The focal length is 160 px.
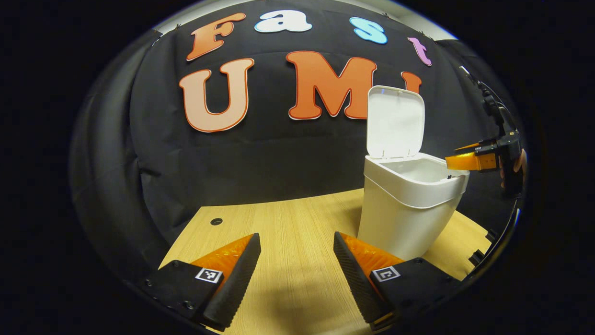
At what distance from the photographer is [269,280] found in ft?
0.964

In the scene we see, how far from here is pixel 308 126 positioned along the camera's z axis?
52.9 cm

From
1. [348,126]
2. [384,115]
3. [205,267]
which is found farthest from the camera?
[348,126]

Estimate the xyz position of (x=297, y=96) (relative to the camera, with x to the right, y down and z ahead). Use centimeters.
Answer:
(0.0, -27.0, 46.6)

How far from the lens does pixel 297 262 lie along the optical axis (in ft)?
1.182

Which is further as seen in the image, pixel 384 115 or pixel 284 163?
pixel 284 163

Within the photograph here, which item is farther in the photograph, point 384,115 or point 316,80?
point 316,80

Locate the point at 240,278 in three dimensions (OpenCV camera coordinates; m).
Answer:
(-0.036, 0.081, 0.069)

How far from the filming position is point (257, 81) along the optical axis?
415 millimetres

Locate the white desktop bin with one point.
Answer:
(406, 210)

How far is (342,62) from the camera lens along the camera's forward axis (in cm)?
41.8

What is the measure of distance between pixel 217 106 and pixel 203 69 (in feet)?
0.577

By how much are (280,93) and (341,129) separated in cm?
27.3

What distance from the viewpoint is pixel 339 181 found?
677 millimetres

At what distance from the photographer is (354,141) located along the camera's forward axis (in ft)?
1.950

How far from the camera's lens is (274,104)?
1.528ft

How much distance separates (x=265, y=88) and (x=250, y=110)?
0.095 meters

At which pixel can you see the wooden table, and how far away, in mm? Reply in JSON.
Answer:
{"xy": [286, 215], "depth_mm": 580}

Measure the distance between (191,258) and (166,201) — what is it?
0.291 meters
